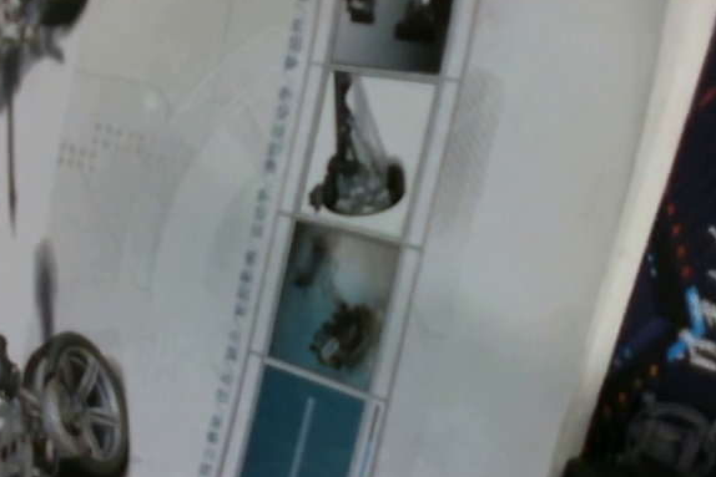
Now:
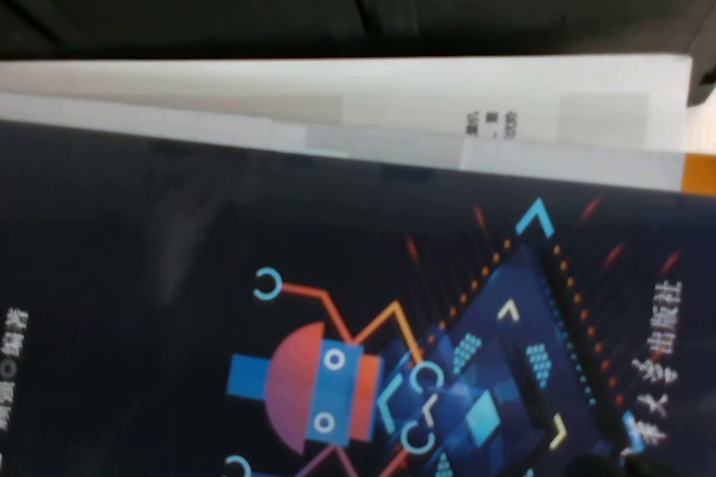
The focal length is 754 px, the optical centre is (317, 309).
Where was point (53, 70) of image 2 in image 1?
out of view
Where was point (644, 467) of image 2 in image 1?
on the gripper
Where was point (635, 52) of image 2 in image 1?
out of view
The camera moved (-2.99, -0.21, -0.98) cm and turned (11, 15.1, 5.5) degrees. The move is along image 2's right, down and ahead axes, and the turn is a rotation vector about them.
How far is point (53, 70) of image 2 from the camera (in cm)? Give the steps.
In image 1: out of view, so can't triangulate
Depth by eye ≈ 20.2 cm
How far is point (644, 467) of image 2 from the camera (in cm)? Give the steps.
In image 1: it moves with the camera, so can't triangulate
Depth by eye ≈ 10.9 cm
